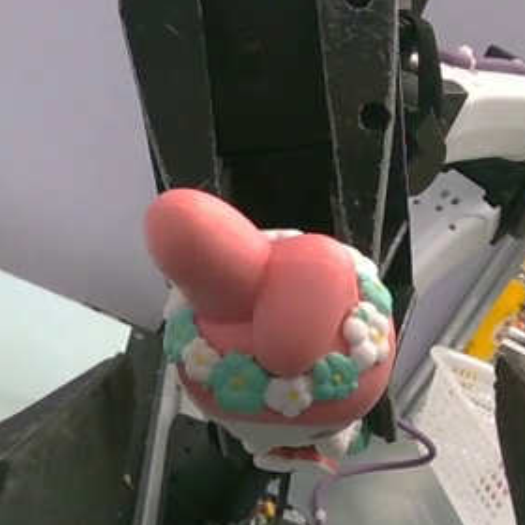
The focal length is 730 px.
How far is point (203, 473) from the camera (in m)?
0.52
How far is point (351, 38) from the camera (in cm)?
19.1
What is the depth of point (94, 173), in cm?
75.5
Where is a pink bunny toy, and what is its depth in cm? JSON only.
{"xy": [282, 334], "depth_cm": 12.4}
